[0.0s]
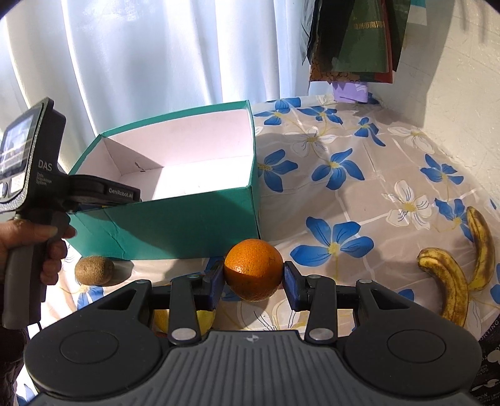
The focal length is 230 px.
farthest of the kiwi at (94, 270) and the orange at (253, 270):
kiwi
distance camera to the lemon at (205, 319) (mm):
180
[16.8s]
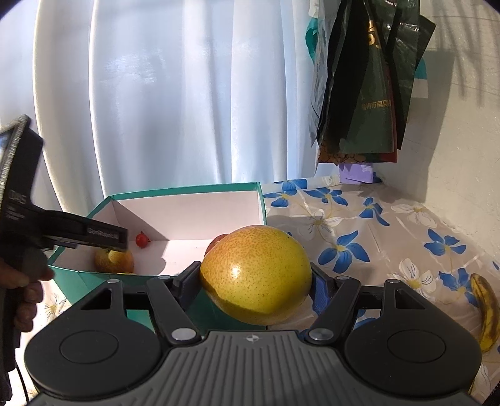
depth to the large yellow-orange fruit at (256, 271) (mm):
100
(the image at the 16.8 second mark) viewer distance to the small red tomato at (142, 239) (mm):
404
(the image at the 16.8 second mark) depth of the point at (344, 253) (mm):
337
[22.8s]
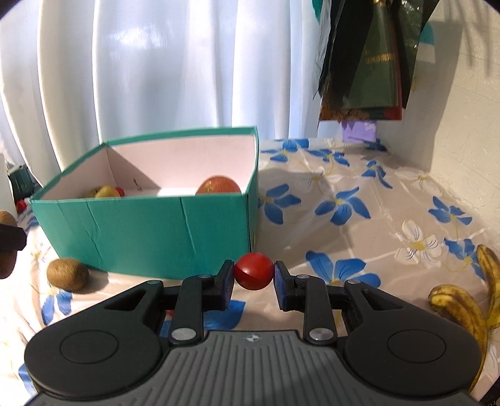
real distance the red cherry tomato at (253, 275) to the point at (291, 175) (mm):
331
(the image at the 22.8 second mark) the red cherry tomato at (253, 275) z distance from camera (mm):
123
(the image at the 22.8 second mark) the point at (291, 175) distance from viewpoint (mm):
430
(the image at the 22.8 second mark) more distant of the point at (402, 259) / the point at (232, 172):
point at (232, 172)
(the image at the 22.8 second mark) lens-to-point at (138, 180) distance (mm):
396
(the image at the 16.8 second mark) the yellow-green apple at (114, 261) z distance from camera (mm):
298
